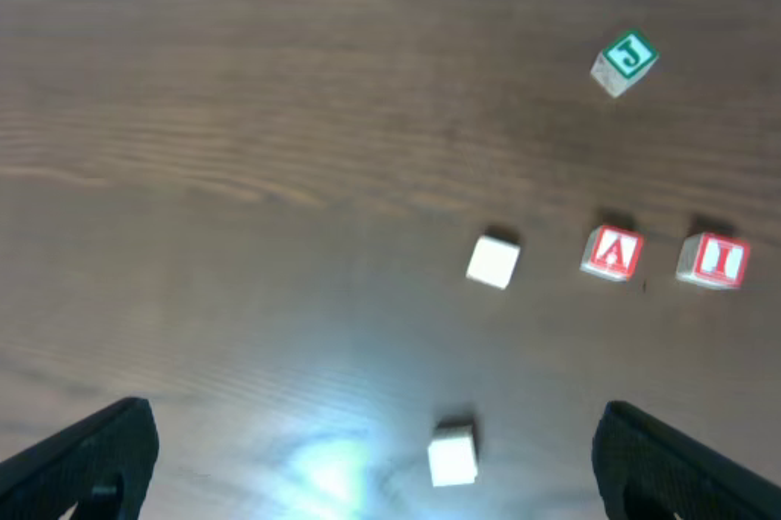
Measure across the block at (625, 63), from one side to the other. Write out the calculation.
True size ≈ 3.2 cm
Edges: (608, 47), (640, 78)
Size in the image = √((640 - 608)² + (78 - 47)²) = 45 px
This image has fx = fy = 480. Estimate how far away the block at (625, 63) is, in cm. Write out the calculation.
Depth = focal length · true size / size in the image = 480 · 3.2 / 45 = 34.1 cm
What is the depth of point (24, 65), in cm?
49.7
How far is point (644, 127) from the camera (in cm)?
37.0
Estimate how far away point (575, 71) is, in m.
0.384
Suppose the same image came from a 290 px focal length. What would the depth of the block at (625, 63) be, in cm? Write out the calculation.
Depth = focal length · true size / size in the image = 290 · 3.2 / 45 = 20.6 cm
